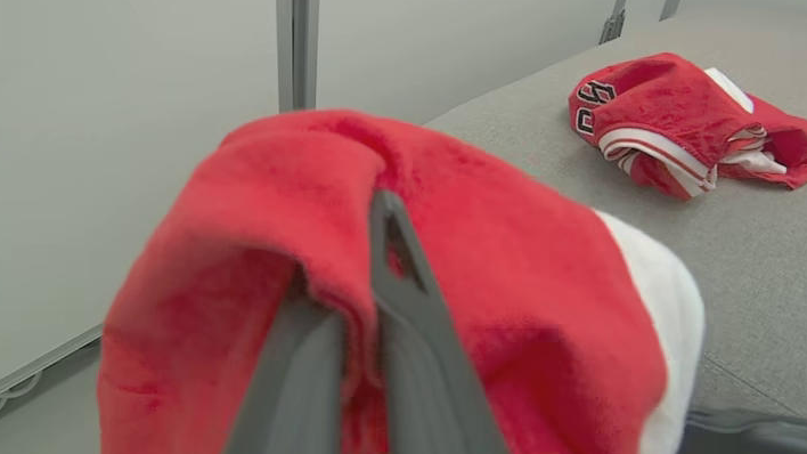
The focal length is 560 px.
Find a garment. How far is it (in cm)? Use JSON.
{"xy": [667, 116], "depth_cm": 44.5}
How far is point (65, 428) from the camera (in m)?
0.66
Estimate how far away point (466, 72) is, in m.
1.09
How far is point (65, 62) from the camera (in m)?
0.53
